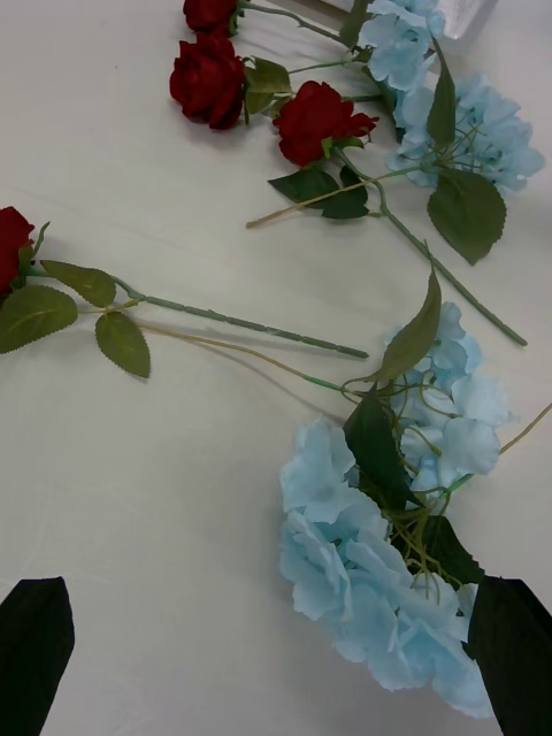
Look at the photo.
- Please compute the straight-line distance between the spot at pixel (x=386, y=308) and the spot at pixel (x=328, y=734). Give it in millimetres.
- 329 mm
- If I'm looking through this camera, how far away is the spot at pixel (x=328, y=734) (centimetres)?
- 27.6 cm
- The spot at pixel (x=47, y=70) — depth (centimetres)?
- 45.5 cm
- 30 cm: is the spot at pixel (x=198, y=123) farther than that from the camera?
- yes
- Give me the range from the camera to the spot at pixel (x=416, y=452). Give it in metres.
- 0.314 m
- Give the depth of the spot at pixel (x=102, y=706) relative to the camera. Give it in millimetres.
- 257 mm
